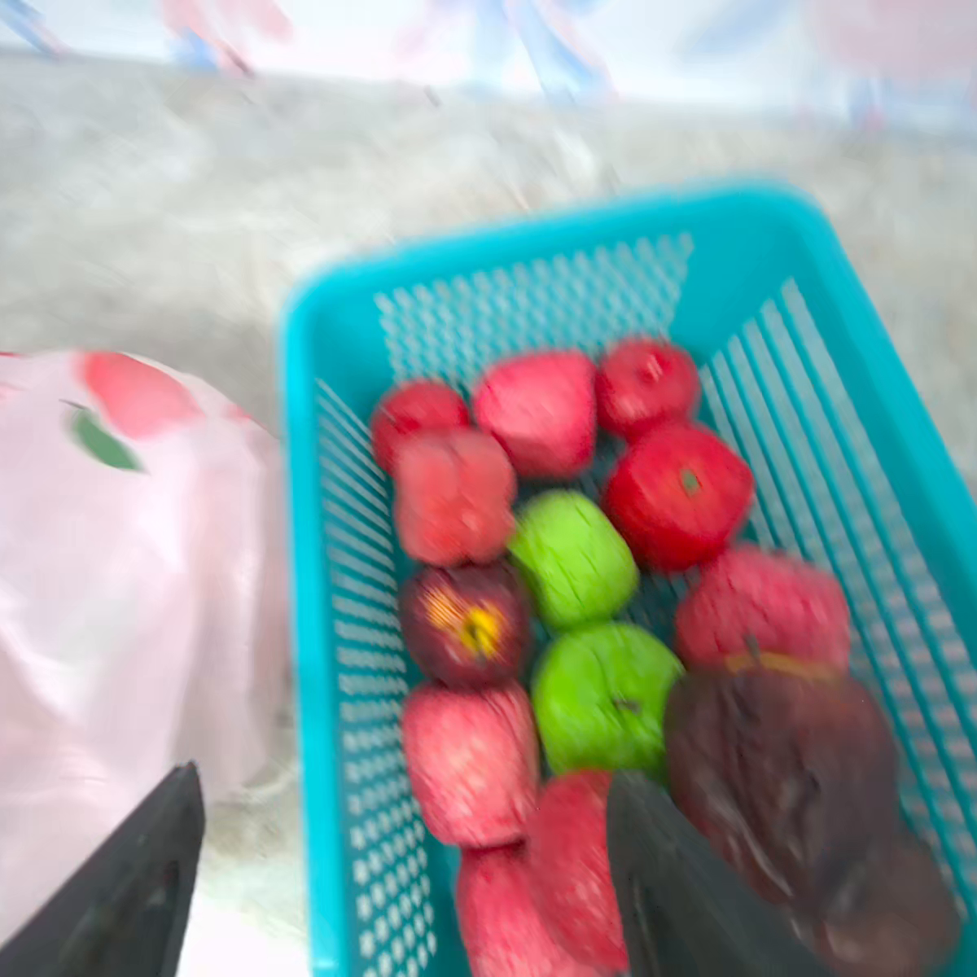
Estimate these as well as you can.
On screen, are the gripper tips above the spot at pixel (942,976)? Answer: Yes
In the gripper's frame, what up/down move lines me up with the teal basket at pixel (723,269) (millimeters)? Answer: 56 mm up
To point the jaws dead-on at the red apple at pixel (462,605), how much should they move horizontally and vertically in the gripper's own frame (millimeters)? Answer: 18 mm to the right, then 64 mm down
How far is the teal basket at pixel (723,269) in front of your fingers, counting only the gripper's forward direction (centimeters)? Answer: 24.2 cm
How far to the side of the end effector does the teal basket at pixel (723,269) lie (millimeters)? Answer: 157 mm to the right
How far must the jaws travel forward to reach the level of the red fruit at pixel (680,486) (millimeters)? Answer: 173 mm
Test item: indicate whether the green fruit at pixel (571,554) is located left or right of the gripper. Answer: Right
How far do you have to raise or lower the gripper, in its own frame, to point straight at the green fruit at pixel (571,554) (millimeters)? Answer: 53 mm down
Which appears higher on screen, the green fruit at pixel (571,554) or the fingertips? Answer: The green fruit at pixel (571,554)
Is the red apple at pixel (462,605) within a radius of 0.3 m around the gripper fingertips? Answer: Yes
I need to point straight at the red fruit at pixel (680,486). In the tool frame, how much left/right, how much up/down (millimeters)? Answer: 124 mm to the right, then 28 mm down
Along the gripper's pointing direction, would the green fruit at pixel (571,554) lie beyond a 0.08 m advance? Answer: Yes
